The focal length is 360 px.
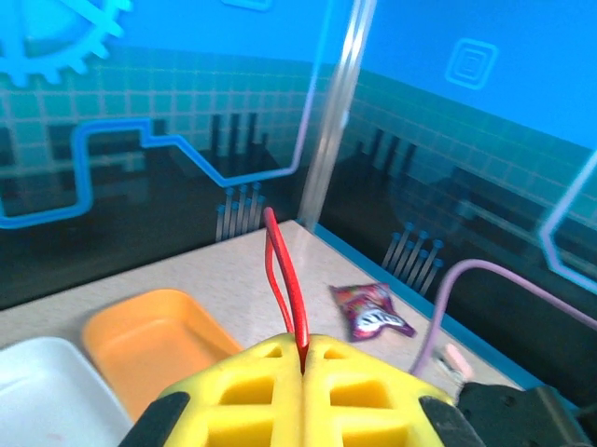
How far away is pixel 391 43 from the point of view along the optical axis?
743mm

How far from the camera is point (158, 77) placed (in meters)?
0.563

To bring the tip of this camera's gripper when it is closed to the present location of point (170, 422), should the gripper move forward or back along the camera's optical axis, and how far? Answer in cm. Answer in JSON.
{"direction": "back", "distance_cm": 3.7}

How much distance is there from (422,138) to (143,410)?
0.680 meters

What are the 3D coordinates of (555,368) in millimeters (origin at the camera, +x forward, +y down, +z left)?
(661, 268, -473)

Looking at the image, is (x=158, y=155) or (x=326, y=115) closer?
(x=158, y=155)

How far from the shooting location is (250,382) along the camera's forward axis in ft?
0.234

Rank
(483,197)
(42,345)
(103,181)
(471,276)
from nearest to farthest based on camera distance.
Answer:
(42,345), (103,181), (483,197), (471,276)

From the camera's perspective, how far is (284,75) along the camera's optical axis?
2.397ft

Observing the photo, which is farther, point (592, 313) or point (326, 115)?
point (326, 115)

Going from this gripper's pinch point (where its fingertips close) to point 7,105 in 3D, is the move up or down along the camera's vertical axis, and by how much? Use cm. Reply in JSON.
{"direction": "up", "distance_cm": 18.2}

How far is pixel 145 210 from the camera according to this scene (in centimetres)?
66.6

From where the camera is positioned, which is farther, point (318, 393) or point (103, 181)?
point (103, 181)

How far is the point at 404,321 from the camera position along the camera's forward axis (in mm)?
677

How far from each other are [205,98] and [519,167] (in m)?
0.563

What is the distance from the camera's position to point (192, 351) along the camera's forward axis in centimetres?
57.1

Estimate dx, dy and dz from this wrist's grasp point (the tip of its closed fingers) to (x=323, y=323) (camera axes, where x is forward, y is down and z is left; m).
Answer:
(0.592, 0.156, -0.045)

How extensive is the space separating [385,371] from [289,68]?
741mm

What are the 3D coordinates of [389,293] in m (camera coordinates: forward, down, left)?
(0.759, 0.148, -0.190)

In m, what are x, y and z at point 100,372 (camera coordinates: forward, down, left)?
(0.450, 0.187, 0.248)

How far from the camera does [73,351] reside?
465 millimetres

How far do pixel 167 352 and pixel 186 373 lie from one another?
0.160 ft

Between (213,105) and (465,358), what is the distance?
0.663 metres

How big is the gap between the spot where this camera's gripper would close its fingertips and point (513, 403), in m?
0.195

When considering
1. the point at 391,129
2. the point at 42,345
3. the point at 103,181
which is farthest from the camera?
the point at 391,129

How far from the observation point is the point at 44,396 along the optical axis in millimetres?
469

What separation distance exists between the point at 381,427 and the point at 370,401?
1.3 cm
